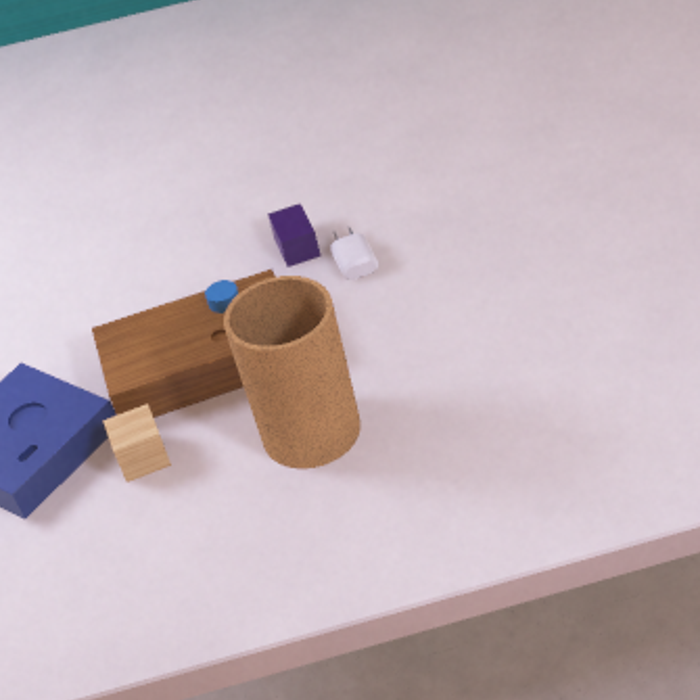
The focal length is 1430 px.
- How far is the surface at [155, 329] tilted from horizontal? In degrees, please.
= 0
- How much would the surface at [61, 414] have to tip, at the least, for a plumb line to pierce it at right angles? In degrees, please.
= 0
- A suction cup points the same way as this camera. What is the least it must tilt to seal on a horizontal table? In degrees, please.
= 48
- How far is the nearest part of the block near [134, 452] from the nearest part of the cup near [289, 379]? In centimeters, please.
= 7
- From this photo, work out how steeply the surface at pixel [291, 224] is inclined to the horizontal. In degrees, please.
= 0
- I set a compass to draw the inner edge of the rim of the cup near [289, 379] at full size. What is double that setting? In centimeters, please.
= 7
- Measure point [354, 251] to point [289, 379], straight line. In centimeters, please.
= 23
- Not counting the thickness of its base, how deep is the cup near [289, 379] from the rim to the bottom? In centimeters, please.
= 11
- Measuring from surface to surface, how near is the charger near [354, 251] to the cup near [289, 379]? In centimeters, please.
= 13
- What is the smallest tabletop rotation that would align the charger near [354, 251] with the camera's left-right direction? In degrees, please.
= 73
